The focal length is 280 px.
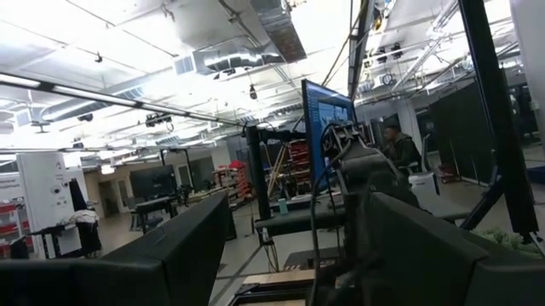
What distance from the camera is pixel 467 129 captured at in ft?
12.532

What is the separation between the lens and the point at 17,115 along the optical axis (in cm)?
395.8

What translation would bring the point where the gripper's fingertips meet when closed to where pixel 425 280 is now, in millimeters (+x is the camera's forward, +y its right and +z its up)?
(-37, 30, -14)

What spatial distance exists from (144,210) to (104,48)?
218.9 centimetres

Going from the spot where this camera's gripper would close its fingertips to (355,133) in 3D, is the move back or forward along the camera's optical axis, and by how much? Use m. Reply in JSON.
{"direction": "forward", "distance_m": 0.439}

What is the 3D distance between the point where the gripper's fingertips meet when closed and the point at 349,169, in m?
0.292

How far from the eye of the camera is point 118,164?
4.963m

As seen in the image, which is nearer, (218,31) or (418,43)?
(218,31)

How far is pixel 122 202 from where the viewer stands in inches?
192.16

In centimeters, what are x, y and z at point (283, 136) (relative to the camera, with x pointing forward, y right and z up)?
(125.2, 3.7, 8.7)

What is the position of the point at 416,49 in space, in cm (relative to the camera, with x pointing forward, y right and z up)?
(470.7, 244.1, 182.6)

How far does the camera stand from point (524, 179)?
1.945 ft

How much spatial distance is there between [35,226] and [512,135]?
4.919m

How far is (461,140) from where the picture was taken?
4027 millimetres

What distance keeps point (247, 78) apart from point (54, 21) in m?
2.793

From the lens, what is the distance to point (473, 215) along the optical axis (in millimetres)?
645

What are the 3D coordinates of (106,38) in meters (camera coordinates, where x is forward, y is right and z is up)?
(3.170, -1.952, 1.362)

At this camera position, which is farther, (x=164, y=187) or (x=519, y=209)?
(x=164, y=187)

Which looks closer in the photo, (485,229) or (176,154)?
(485,229)

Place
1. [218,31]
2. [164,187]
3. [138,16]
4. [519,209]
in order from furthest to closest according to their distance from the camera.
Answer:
[164,187] > [218,31] > [138,16] > [519,209]

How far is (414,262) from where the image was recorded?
77 millimetres

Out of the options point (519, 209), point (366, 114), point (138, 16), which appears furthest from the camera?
point (366, 114)

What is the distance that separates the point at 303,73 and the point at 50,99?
150.86 inches

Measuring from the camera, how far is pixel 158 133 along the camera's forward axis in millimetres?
5083

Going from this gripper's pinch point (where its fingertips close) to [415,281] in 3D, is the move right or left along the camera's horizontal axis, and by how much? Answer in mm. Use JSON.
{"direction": "right", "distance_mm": 29}

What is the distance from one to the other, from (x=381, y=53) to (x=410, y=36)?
0.509m

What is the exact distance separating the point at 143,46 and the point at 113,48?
0.339 metres
